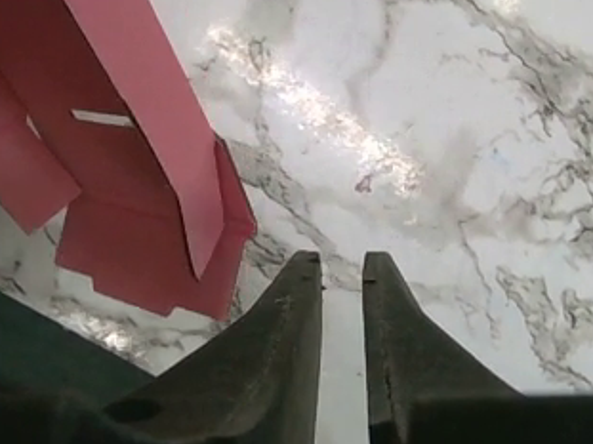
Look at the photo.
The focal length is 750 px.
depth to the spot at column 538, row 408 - 3.4 centimetres
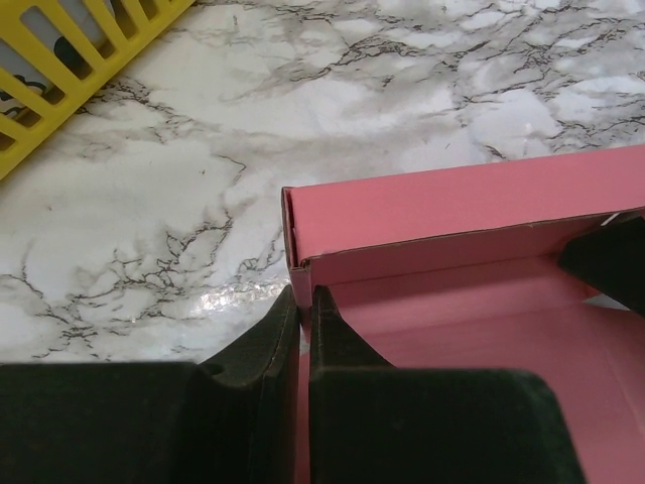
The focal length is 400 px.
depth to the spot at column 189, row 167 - 18.6 centimetres
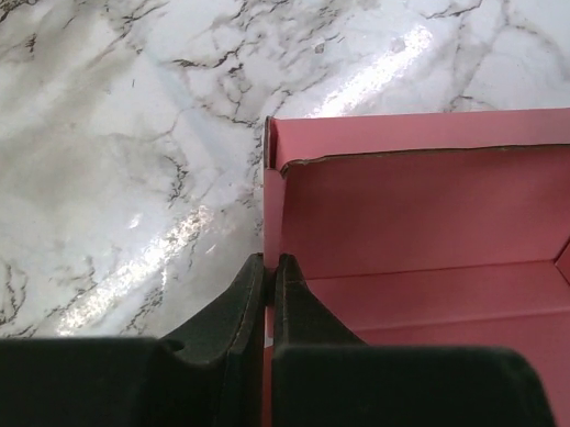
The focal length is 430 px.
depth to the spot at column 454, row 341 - 16.2 centimetres
